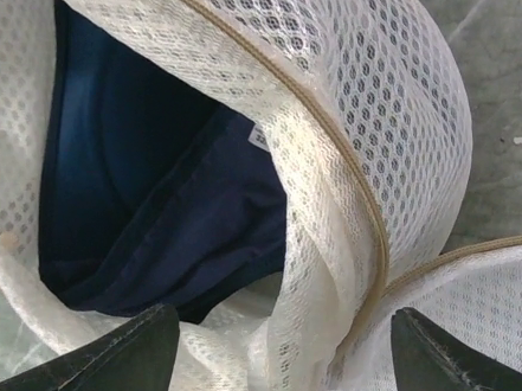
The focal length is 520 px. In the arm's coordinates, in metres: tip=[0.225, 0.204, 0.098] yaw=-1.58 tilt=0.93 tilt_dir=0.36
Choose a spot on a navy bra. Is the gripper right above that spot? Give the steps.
Navy bra: pixel (148, 209)
Spot straight below the gripper: (284, 318)
Gap right in the image ≈ -0.074 m
Gap up in the image ≈ 0.034 m
Image right, in the arm's axes = (cos(yaw), sin(yaw)) = (cos(-1.58), sin(-1.58)) = (-0.009, -1.000)
Image up, in the arm's axes = (-sin(yaw), cos(yaw)) = (1.000, -0.009)
Move = gap right × image right + gap up × image up = -0.074 × (-0.009, -1.000) + 0.034 × (1.000, -0.009) = (0.035, 0.074) m
Target = tip + move = (0.225, 0.204) + (0.035, 0.074) = (0.260, 0.278) m
Distance to move = √(0.035² + 0.074²) = 0.082 m
Lined up (within 0.02 m)? 0.082 ≥ 0.02, so no
